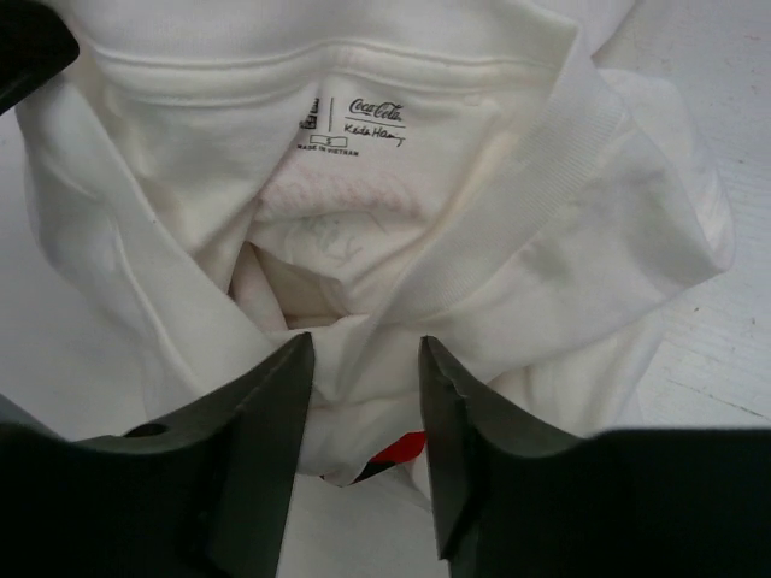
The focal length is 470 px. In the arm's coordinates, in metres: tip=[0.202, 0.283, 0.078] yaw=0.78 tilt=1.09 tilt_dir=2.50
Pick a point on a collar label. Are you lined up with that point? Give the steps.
Collar label: pixel (357, 121)
Spot straight below the gripper: (365, 348)
Error right in the picture ≈ 0.003 m
Error up in the picture ≈ 0.067 m
Picture right, in the arm's axes = (cos(yaw), sin(yaw)) = (cos(0.78), sin(0.78)) = (0.711, 0.703)
Picture up, in the arm's axes = (-sin(yaw), cos(yaw)) = (-0.703, 0.711)
Move = error right × picture right + error up × picture up = 0.003 × (0.711, 0.703) + 0.067 × (-0.703, 0.711) = (-0.045, 0.050) m
Goal = tip + move = (0.202, 0.283) + (-0.045, 0.050) = (0.157, 0.333) m
Length of the move = √((-0.045)² + 0.050²) = 0.067 m
Lined up (within 0.02 m)? 0.067 ≥ 0.02, so no
